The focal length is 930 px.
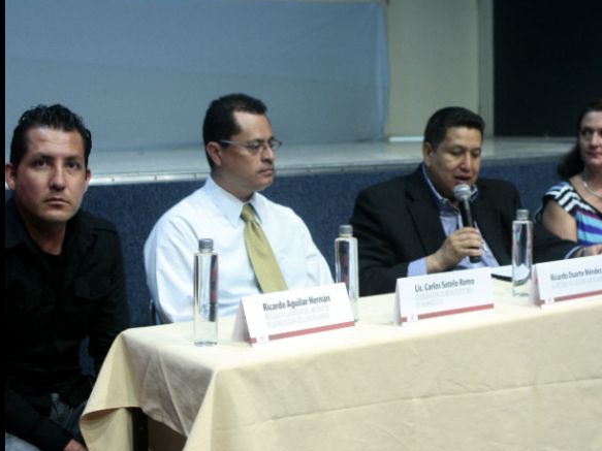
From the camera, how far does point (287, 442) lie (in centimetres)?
171

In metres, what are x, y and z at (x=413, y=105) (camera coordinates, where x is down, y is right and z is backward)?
(-0.96, 0.91, -7.41)

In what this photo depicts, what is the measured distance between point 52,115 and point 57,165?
0.13 m

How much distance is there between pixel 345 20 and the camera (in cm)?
707

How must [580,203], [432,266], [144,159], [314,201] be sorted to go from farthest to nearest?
[144,159], [314,201], [580,203], [432,266]

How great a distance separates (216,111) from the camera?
2.69 meters

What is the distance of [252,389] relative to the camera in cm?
167

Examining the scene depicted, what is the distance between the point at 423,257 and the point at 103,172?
64.8 inches

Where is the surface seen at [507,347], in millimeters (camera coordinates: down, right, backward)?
(264, 447, -1985)

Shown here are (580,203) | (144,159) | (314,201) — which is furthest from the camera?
(144,159)

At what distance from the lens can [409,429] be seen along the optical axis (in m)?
1.85

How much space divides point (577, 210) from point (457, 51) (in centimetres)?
444

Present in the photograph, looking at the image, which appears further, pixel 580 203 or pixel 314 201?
pixel 314 201

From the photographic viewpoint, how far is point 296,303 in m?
1.80

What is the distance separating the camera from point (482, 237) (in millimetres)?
2940

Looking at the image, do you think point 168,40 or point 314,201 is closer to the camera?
point 314,201

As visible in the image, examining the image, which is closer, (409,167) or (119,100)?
(409,167)

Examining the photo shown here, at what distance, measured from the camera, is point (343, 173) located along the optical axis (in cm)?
425

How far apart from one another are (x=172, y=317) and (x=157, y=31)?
449 centimetres

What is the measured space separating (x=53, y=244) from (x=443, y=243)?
1133 mm

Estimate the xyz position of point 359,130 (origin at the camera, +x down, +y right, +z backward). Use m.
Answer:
(-0.73, 0.45, -7.13)

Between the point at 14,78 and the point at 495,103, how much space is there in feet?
12.4

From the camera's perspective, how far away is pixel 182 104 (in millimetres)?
6465
